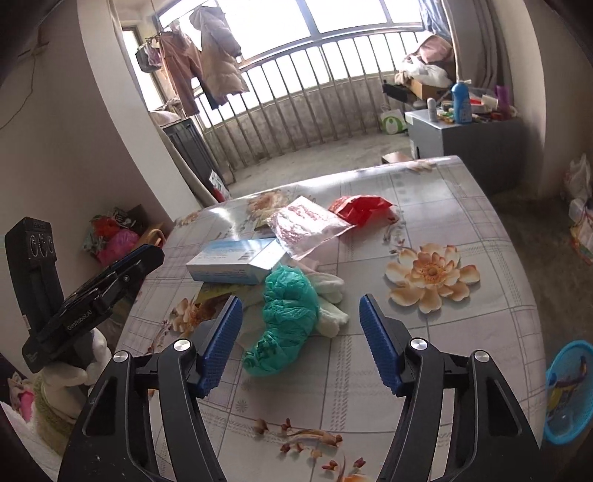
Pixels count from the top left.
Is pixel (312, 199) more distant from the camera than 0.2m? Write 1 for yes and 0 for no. 1
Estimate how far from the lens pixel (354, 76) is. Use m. 1.630m
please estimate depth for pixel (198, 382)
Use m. 0.061m
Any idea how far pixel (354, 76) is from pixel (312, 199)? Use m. 1.937m
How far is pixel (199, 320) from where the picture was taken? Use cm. 29.1cm
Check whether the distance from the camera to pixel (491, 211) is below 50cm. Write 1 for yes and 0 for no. 1
